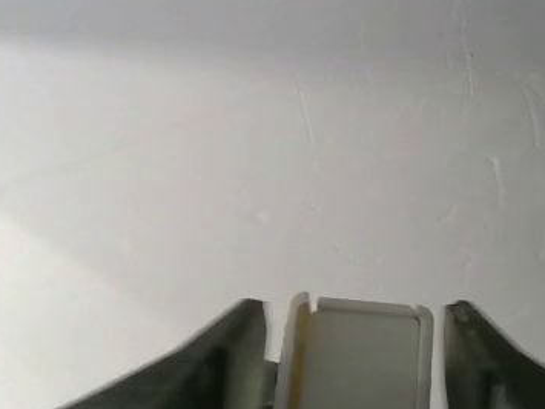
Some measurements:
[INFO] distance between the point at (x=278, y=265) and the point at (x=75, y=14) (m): 0.369
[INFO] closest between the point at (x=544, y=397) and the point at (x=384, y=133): point at (x=544, y=397)
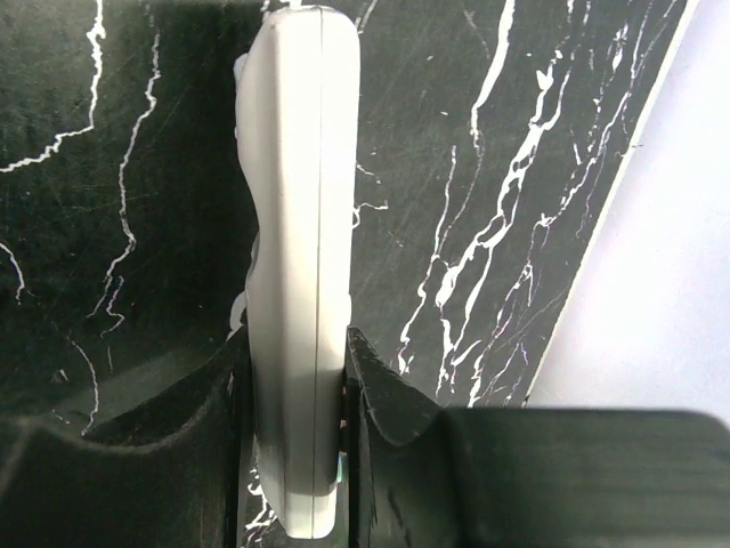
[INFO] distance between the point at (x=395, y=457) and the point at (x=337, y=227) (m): 0.056
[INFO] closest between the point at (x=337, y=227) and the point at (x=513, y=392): point at (x=337, y=227)
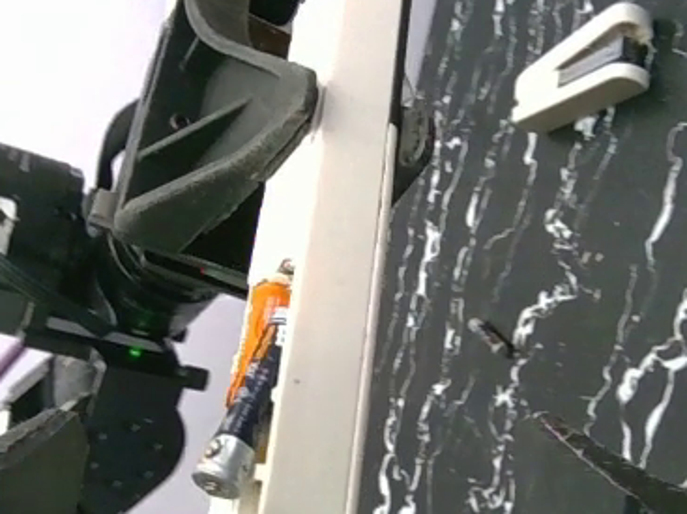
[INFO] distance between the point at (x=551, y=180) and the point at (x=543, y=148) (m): 0.028
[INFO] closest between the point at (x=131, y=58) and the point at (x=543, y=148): point at (x=543, y=148)
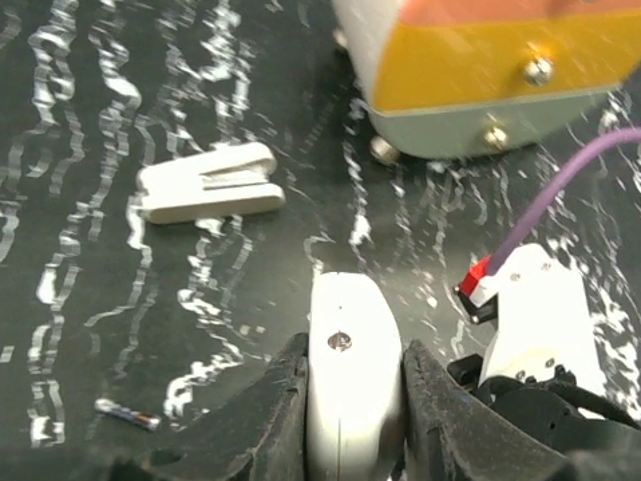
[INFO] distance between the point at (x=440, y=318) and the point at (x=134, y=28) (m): 0.377
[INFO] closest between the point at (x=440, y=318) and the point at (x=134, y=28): point at (x=440, y=318)
